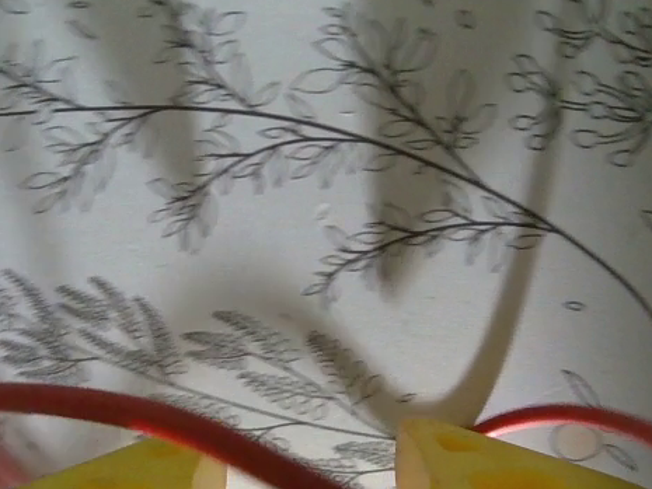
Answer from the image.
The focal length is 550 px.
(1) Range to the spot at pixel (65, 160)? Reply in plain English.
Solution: Relative to the camera, the spot at pixel (65, 160) sits at a depth of 0.102 m.
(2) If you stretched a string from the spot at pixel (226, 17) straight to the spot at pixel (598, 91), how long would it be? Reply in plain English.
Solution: The spot at pixel (226, 17) and the spot at pixel (598, 91) sit about 0.065 m from each other.
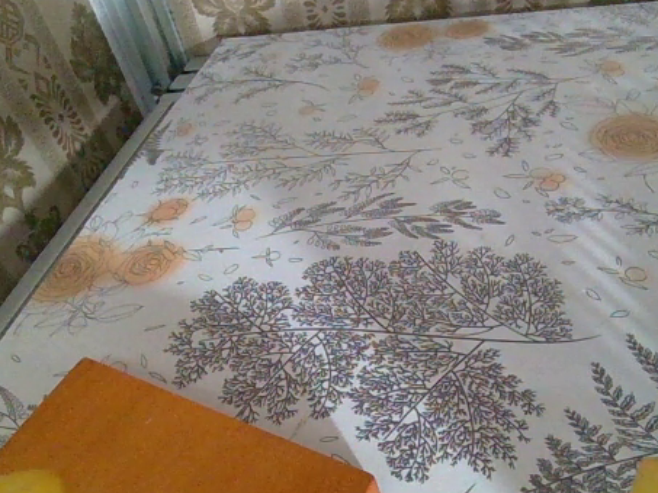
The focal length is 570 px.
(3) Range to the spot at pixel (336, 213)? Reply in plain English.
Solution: Relative to the camera, the spot at pixel (336, 213) sits at a depth of 0.271 m.
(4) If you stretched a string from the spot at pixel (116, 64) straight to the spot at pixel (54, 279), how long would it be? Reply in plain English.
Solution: The spot at pixel (116, 64) and the spot at pixel (54, 279) sit about 0.248 m from each other.
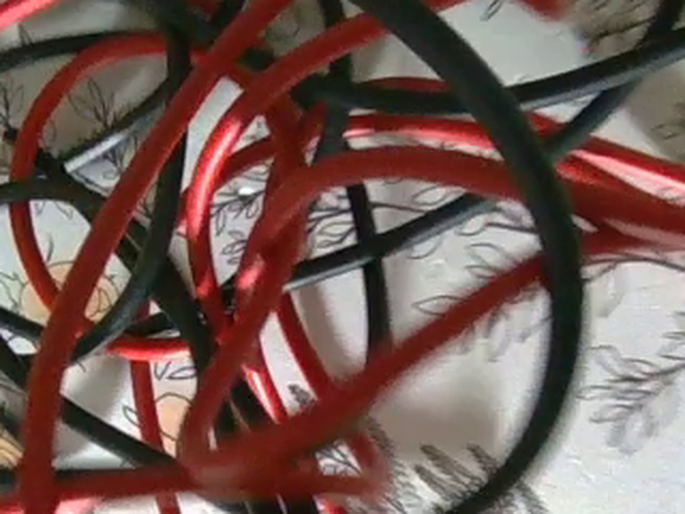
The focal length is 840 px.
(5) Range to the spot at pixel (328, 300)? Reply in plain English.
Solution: Relative to the camera, the spot at pixel (328, 300) sits at a depth of 0.128 m.
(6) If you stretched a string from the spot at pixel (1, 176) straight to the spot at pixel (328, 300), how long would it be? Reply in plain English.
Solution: The spot at pixel (1, 176) and the spot at pixel (328, 300) sit about 0.061 m from each other.
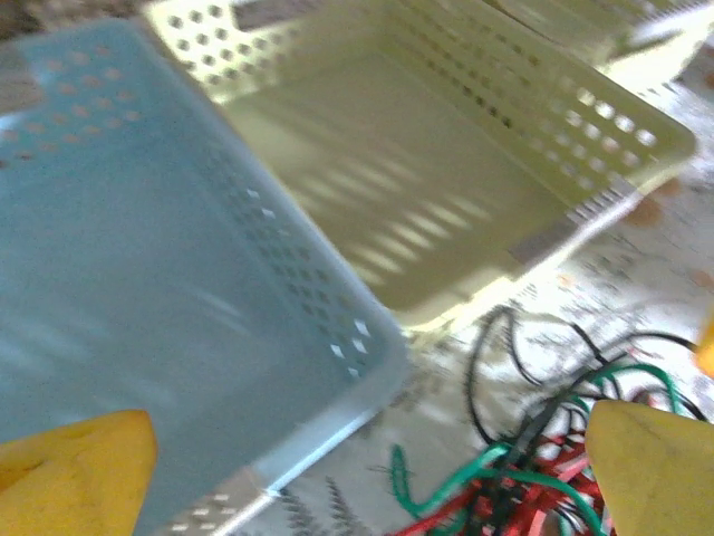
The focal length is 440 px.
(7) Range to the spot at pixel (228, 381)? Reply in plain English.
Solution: Relative to the camera, the spot at pixel (228, 381) sits at a depth of 0.227 m.
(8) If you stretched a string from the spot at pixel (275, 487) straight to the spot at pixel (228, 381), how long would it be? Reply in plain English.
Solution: The spot at pixel (275, 487) and the spot at pixel (228, 381) sit about 0.106 m from each other.
